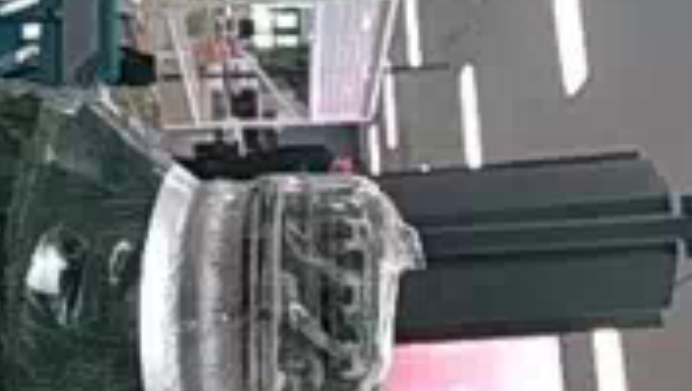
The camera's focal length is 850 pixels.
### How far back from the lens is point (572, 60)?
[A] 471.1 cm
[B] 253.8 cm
[A]

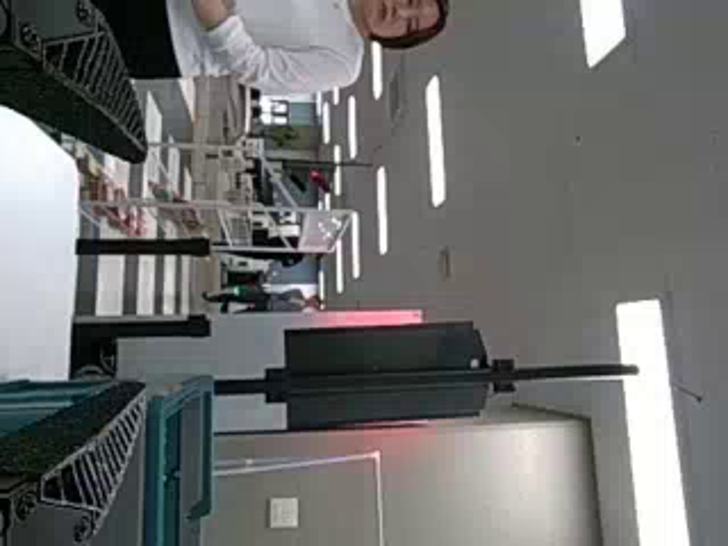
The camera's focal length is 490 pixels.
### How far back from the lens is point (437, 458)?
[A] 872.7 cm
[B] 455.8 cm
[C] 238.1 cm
[C]

